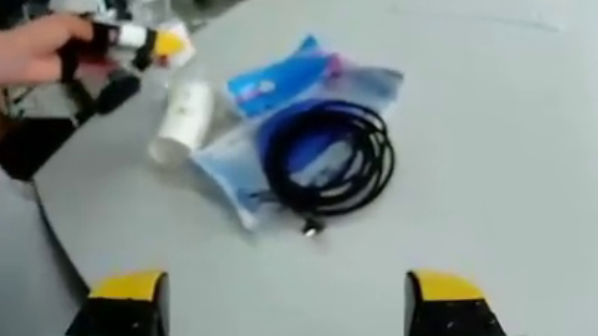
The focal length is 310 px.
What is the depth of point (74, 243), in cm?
28.2
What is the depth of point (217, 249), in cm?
23.3
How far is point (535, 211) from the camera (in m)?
0.16
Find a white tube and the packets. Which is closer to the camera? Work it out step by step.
White tube: at (181, 121), depth ≈ 30.3 cm
Packets: at (285, 84), depth ≈ 34.5 cm
Depths: 30.3 < 34.5
Closer: white tube
